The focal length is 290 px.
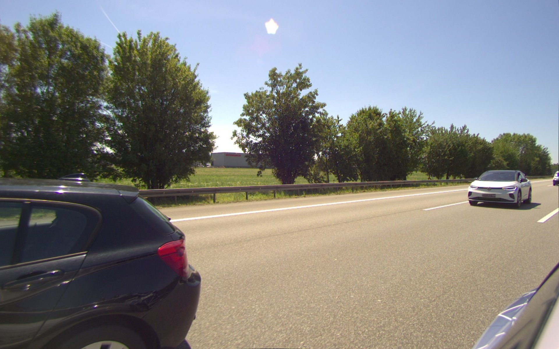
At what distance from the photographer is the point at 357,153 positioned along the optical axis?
93.8 ft

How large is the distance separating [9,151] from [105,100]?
6.64 metres

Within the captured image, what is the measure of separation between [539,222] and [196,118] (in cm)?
1649

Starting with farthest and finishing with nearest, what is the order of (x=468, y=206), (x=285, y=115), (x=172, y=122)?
(x=285, y=115) > (x=172, y=122) > (x=468, y=206)

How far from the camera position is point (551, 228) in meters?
7.39

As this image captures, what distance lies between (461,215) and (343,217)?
418 centimetres

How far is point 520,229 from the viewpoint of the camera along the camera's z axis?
7.39m

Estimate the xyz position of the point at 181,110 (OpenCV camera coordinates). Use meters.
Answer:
(-5.69, -3.56, 17.50)

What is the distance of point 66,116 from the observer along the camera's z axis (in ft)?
44.1

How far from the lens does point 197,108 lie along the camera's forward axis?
57.1 ft

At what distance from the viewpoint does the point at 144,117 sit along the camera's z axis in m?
15.3

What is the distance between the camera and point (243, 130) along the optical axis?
24.6 m

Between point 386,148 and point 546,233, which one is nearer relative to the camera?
point 546,233

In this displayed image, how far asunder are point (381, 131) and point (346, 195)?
1752 centimetres

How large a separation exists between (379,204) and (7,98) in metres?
19.3

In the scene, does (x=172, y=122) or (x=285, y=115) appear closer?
(x=172, y=122)

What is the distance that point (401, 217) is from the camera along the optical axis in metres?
9.30

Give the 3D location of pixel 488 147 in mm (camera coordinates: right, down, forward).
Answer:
(45122, -4745, 61442)

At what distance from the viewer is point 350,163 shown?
29012 mm

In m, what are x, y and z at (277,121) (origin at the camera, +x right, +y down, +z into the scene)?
(0.09, -3.91, 23.58)

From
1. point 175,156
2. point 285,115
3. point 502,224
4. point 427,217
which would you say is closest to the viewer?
point 502,224

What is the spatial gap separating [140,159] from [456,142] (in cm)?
4917

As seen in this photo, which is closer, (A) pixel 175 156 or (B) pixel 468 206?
(B) pixel 468 206
